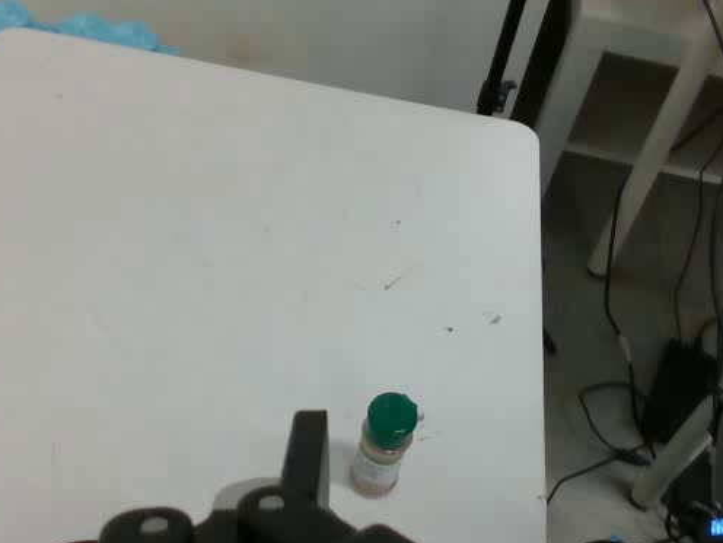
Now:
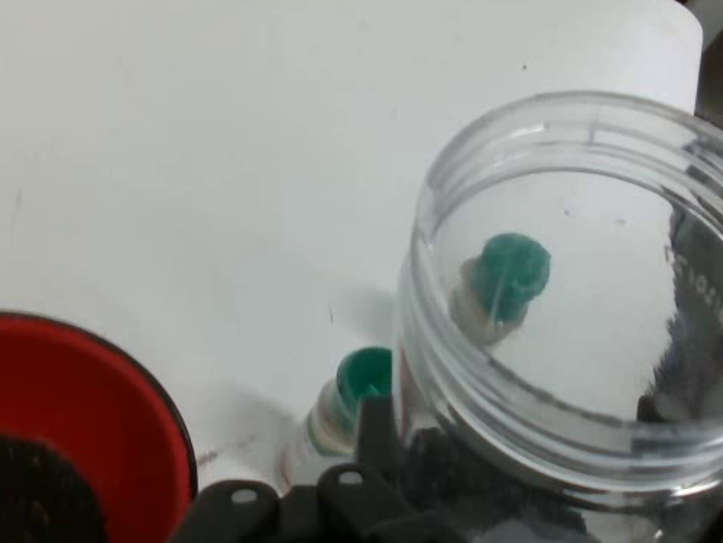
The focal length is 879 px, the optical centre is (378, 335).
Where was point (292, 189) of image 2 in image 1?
[240, 381]
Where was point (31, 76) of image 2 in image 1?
[40, 358]
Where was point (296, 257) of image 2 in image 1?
[254, 432]
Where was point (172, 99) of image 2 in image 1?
[142, 341]
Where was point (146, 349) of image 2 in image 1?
hidden
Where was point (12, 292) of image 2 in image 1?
[65, 520]
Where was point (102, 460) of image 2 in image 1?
out of view
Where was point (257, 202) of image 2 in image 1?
[217, 399]
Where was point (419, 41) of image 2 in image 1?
[312, 232]
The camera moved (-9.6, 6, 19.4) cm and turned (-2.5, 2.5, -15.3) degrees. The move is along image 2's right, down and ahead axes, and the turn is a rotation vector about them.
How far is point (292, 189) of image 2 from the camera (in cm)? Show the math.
In image 1: (240, 381)
Lens distortion: small
Without the rotation = (240, 381) rotated by (2.5, -2.5, 15.3) degrees = (199, 300)
Parallax in y = 300 − 189 = 111 px
Pixels from centre = 300 − 335 = -35 px
Depth = (focal length × move down − pixels from centre × move ahead) / parallax = (879 × 6 − (-35) × 19.4) / 111 = (5274 − (-679)) / 111 = 5953 / 111 = 53.6 cm
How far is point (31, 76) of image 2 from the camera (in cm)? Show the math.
In image 1: (40, 358)
Lens distortion: small
Without the rotation = (40, 358) rotated by (2.5, -2.5, 15.3) degrees = (6, 223)
Parallax in y = 223 − 76 = 147 px
Pixels from centre = 223 − 335 = -112 px
Depth = (focal length × move down − pixels from centre × move ahead) / parallax = (879 × 6 − (-112) × 19.4) / 147 = (5274 − (-2172.8)) / 147 = 7446.8 / 147 = 50.7 cm
